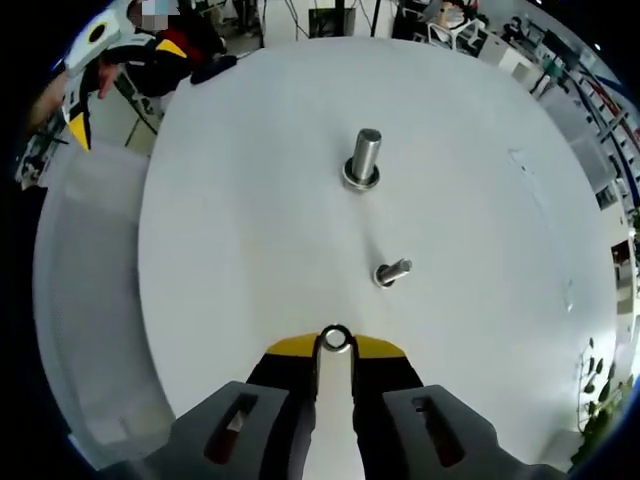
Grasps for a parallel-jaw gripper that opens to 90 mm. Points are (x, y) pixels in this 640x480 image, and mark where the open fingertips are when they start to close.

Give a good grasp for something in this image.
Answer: [[340, 155], [386, 166]]

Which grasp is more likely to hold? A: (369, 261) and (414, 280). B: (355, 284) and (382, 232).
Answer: A

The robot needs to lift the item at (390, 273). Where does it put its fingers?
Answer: [[369, 246], [413, 298]]

